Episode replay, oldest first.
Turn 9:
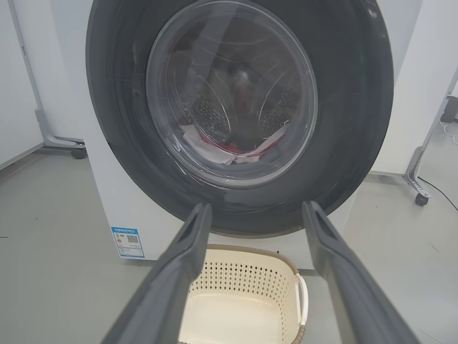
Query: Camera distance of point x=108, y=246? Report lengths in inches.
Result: 26.4
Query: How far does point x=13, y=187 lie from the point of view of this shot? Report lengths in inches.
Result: 35.4
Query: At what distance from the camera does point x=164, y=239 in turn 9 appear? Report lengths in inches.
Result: 21.9
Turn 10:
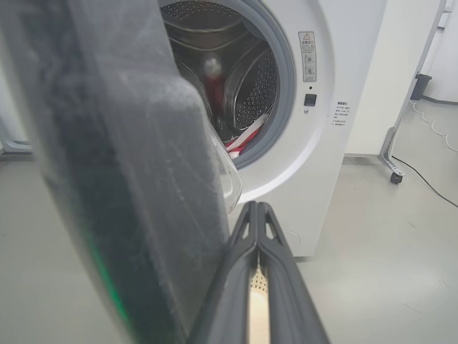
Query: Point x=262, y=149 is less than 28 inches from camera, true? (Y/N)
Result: Y.
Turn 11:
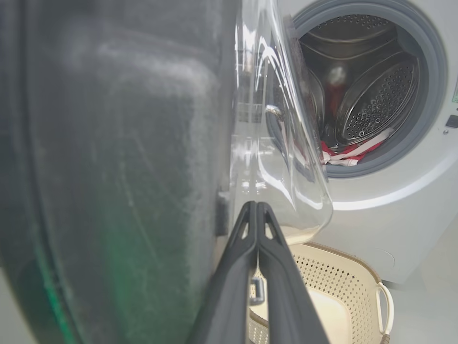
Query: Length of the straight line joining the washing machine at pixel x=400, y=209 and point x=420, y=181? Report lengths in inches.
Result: 2.6
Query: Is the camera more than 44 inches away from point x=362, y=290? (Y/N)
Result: N.
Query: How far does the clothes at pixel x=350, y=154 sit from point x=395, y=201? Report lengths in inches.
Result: 4.9
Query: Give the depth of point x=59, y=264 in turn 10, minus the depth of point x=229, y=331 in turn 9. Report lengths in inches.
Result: 5.5
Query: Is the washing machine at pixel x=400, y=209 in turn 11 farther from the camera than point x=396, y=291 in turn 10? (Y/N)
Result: N.
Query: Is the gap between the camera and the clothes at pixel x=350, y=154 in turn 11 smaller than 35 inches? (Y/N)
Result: Y.
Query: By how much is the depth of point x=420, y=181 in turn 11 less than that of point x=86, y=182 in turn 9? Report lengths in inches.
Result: 21.4
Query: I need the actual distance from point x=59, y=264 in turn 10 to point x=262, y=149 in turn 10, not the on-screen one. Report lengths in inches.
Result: 22.8
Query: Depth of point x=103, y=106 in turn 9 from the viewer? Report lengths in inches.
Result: 15.2
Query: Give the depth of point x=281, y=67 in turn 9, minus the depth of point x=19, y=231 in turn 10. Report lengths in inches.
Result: -12.7
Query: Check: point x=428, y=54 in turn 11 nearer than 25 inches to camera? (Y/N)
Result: Y.
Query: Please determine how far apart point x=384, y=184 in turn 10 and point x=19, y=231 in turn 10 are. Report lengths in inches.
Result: 51.5
